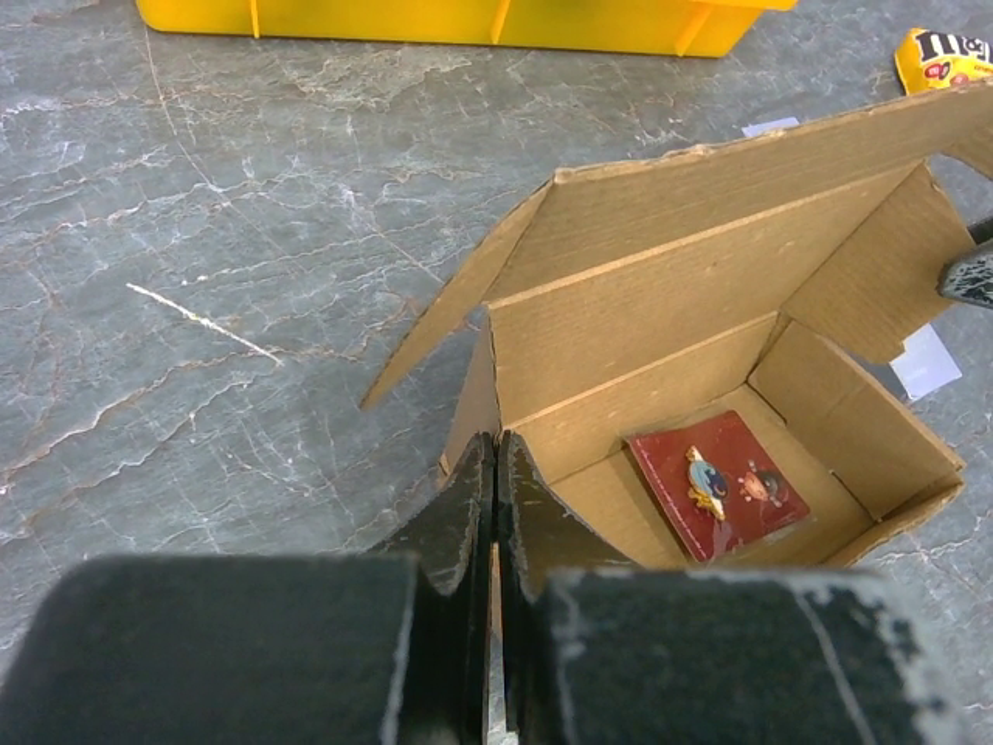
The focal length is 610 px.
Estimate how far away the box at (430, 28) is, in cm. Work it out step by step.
True size ≈ 33.2 cm
Edges: (155, 28), (747, 28)
Size in the image = 747 - 155 = 592 px
Distance = focal length · true size / size in the image = 610 · 33.2 / 592 = 34.2 cm
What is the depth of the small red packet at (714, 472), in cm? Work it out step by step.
True size ≈ 5.5 cm
Edges: (690, 427), (753, 541)
Size in the image = √((753 - 690)² + (541 - 427)²) = 130 px
Distance = focal length · true size / size in the image = 610 · 5.5 / 130 = 25.8 cm
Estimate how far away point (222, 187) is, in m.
0.272
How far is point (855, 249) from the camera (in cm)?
22.2
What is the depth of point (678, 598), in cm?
3.2
